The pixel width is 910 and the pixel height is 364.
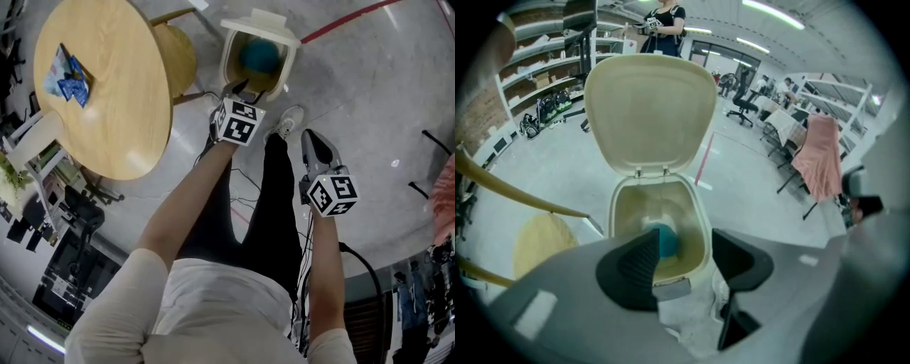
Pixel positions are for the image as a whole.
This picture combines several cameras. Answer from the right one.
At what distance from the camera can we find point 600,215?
502mm

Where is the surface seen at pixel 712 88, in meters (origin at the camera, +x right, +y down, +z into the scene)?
(0.039, -0.118, 0.117)

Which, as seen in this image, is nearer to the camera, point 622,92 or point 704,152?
point 622,92

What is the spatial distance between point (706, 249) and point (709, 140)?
121.0 centimetres

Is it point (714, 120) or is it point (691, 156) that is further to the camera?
point (714, 120)

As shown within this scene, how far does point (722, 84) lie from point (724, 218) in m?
5.934

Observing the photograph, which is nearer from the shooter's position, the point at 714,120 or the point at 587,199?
the point at 587,199

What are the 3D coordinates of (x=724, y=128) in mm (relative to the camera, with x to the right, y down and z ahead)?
(667, -785, 1596)

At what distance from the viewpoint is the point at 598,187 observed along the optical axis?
0.599 meters

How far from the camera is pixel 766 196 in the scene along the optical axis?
2.860 ft

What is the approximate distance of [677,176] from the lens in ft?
0.920

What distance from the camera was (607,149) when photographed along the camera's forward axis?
163mm

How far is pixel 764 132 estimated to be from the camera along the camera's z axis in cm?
216.2

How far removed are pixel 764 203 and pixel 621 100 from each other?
1.123 metres

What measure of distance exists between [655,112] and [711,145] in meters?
1.123

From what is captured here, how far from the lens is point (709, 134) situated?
1.330 m

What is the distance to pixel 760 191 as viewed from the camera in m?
0.888
